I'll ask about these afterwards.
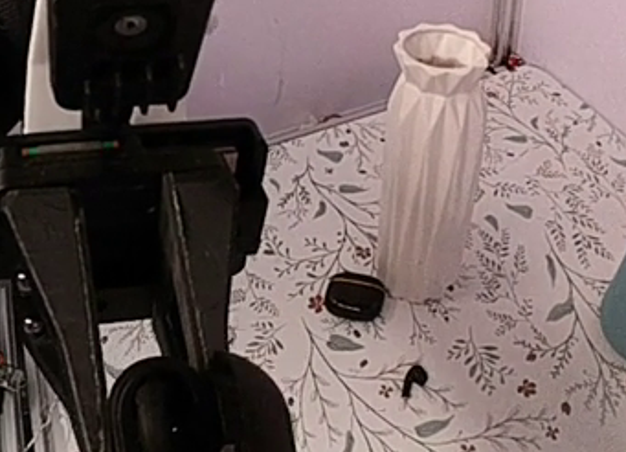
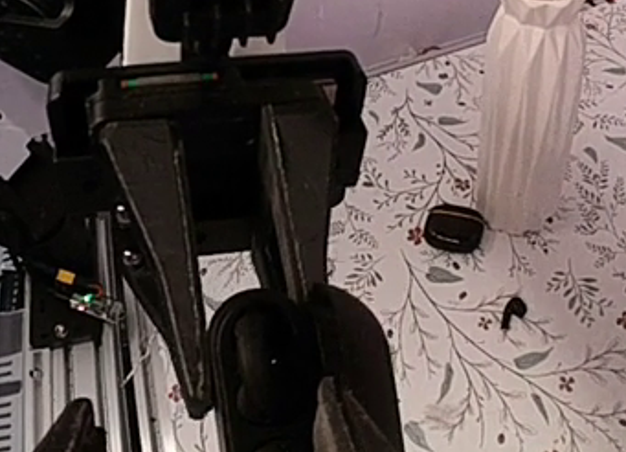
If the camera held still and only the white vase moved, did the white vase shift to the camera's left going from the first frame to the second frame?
No.
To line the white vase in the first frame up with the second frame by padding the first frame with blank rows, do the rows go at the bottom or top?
Bottom.
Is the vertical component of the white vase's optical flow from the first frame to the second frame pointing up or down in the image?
Up.
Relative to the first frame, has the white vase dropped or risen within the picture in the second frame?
Risen.
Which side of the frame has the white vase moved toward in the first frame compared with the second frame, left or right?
Left.
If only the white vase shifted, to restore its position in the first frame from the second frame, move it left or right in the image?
Left.
